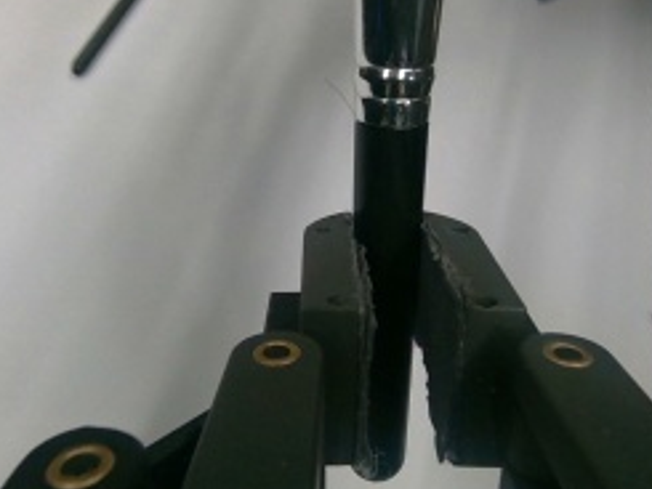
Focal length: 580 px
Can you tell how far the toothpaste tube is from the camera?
toothpaste tube not found
Tell me the distance between the camera and the brush.
around 89 millimeters
Can you tell me whether the spot at x=163, y=407 or the spot at x=344, y=38 is closer to the camera?
the spot at x=163, y=407
